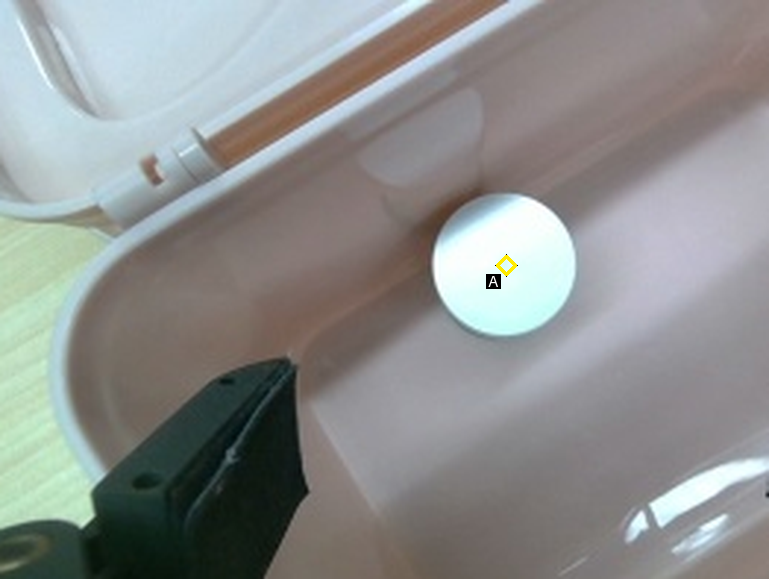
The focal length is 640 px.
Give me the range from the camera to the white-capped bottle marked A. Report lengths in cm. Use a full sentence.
The camera depth at the white-capped bottle marked A is 17.9 centimetres.
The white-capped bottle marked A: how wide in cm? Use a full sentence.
Measured across, the white-capped bottle marked A comes to 4.0 centimetres.
